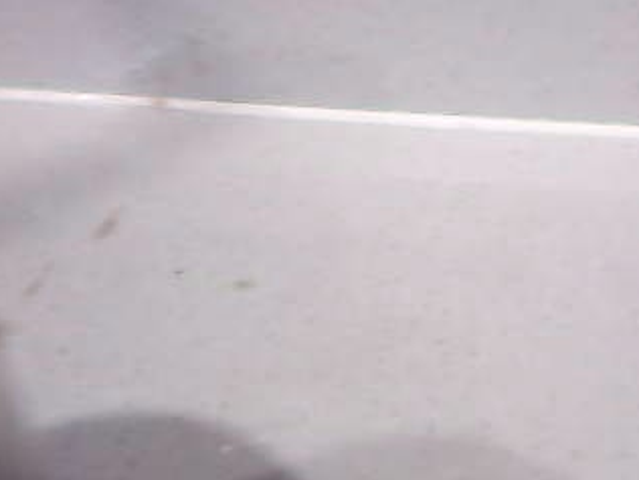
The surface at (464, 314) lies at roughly 22.2 cm from the camera.
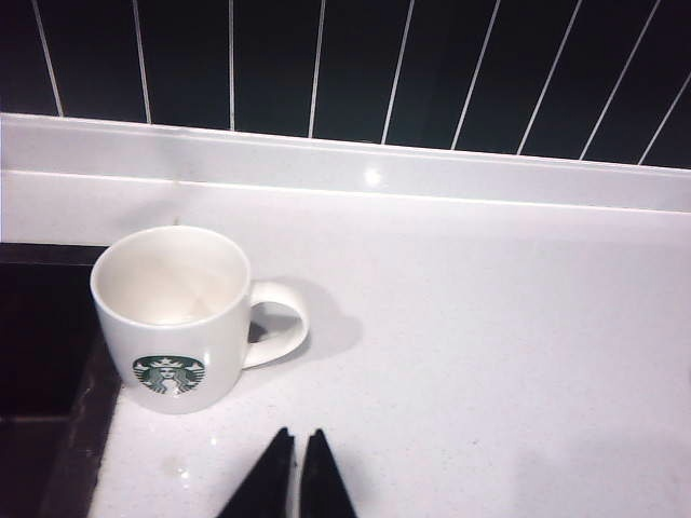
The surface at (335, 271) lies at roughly 44.1 cm from the camera.
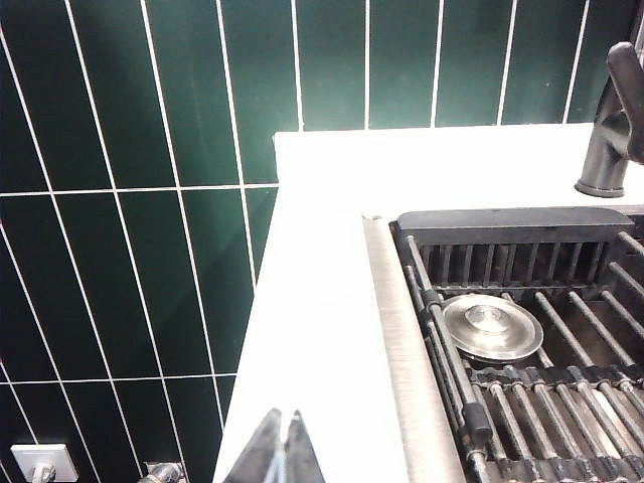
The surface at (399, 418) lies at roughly 22.8 cm from the camera.
